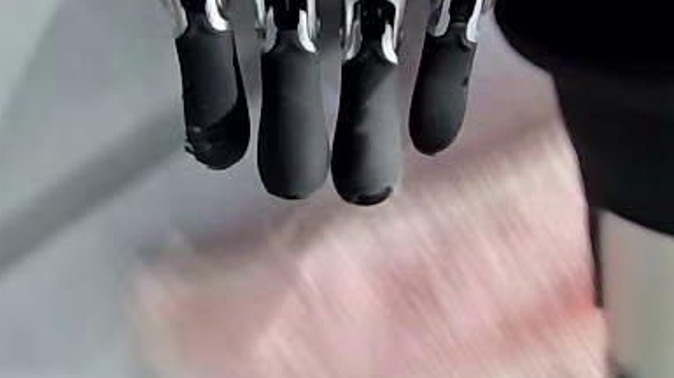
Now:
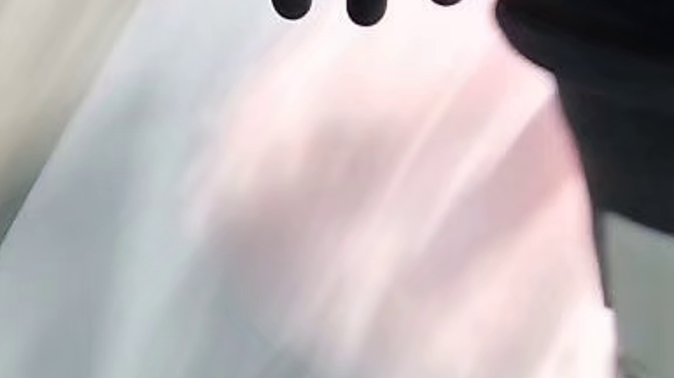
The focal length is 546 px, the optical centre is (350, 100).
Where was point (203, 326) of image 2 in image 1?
out of view
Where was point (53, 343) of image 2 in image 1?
out of view
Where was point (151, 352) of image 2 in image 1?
out of view
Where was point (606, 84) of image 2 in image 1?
on the gripper
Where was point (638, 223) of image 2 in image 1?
on the gripper
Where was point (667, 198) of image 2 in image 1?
on the gripper
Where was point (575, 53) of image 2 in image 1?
on the gripper
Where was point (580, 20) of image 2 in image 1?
on the gripper
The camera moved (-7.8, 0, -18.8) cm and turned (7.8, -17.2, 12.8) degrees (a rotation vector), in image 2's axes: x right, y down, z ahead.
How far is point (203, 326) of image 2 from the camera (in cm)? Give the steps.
Match in image 1: out of view, so can't triangulate
Depth by eye ≈ 40.1 cm
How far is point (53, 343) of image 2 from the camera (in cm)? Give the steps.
Match in image 1: out of view, so can't triangulate
Depth by eye ≈ 41.5 cm
